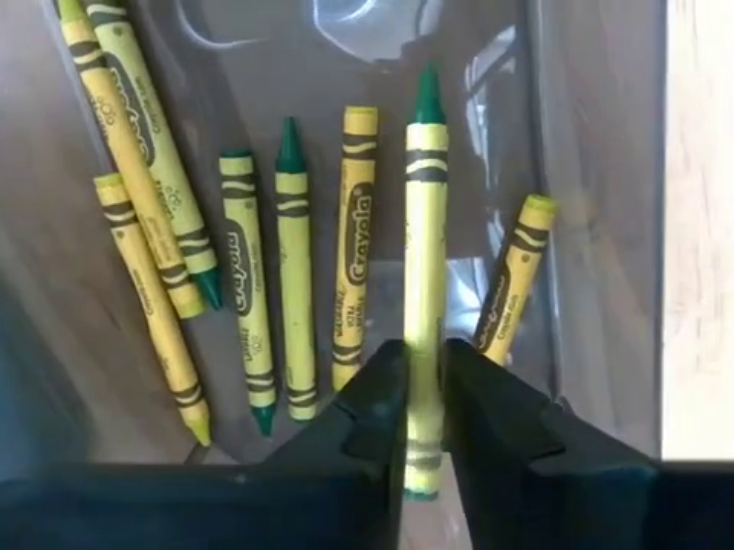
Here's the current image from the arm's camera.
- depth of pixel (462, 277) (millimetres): 145
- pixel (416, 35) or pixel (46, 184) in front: pixel (416, 35)
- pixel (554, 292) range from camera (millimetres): 144
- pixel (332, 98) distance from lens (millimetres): 132
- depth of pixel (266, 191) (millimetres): 141
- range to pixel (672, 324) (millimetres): 145
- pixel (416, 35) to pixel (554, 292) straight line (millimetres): 81
